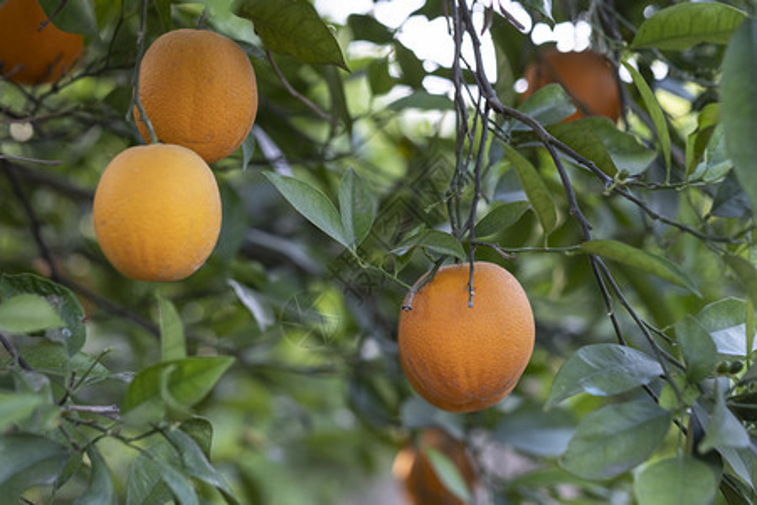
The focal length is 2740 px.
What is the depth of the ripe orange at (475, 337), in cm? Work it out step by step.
Edge pixels: (465, 263), (465, 413)
Physical size ≈ 8.5 cm
Size in pixels = 413 − 263 = 150 px
Distance = focal length × physical size ÷ size in pixels = 2740 × 8.5 ÷ 150 = 155.3 cm
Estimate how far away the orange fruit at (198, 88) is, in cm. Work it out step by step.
Edge pixels: (209, 30), (209, 163)
Physical size ≈ 7.6 cm
Size in pixels = 163 − 30 = 133 px
Distance = focal length × physical size ÷ size in pixels = 2740 × 7.6 ÷ 133 = 156.6 cm
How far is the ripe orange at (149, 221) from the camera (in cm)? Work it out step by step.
Edge pixels: (157, 142), (157, 281)
Physical size ≈ 7.6 cm
Size in pixels = 281 − 142 = 139 px
Distance = focal length × physical size ÷ size in pixels = 2740 × 7.6 ÷ 139 = 149.8 cm
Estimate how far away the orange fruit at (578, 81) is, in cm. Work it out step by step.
Edge pixels: (522, 95), (620, 95)
Physical size ≈ 6.8 cm
Size in pixels = 620 − 522 = 98 px
Distance = focal length × physical size ÷ size in pixels = 2740 × 6.8 ÷ 98 = 190.1 cm
